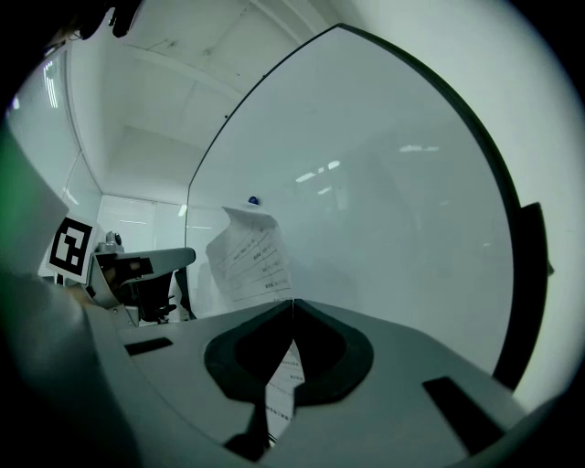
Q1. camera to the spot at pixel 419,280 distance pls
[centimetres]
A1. 8.1 cm

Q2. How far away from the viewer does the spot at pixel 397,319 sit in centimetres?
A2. 8.6 cm

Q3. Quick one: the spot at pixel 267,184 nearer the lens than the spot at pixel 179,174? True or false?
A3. True

